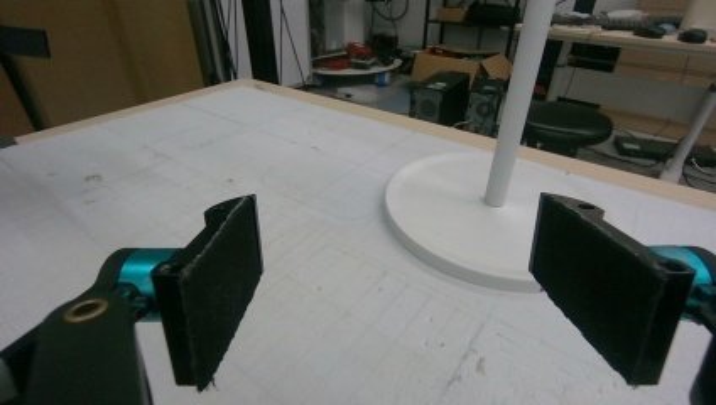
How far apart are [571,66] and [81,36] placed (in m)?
2.205

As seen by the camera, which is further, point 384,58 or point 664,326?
point 384,58

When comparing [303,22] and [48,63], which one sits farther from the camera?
[303,22]

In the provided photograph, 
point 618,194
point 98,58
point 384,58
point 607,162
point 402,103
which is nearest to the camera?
point 618,194

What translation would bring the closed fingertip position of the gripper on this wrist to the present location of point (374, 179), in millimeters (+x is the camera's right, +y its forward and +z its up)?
(9, 293, 31)

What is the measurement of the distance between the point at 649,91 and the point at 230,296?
2066 mm

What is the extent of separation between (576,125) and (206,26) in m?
1.909

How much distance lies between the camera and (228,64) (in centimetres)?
139.5

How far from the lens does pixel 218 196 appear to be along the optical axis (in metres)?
0.377

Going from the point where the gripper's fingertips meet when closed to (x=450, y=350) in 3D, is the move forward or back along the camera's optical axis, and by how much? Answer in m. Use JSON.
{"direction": "forward", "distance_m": 0.115}

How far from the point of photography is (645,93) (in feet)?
5.272

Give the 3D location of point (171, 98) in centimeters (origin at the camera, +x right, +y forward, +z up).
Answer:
(-34.0, 66.5, 18.8)

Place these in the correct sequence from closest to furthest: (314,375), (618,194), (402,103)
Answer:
(314,375) < (618,194) < (402,103)

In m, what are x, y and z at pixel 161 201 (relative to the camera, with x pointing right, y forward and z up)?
(-0.198, 0.369, 0.000)

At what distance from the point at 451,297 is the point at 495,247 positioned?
0.201 ft

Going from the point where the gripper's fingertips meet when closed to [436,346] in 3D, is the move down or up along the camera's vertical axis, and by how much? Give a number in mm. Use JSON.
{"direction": "down", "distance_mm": 84}

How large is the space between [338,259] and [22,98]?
1.886 metres

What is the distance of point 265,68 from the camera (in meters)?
1.511

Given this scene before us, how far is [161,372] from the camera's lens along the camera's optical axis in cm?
21.4

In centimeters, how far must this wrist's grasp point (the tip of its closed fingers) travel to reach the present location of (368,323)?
15.1

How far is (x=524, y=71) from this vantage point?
0.916 ft

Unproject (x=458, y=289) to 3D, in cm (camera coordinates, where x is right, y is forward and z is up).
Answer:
(7.4, 26.9, -6.4)

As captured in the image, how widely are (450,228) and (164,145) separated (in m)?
0.384

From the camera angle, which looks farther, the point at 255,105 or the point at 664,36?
the point at 664,36

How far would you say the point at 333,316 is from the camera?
0.815ft

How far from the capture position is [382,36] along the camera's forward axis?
132.17 inches

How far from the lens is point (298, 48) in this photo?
2539 mm
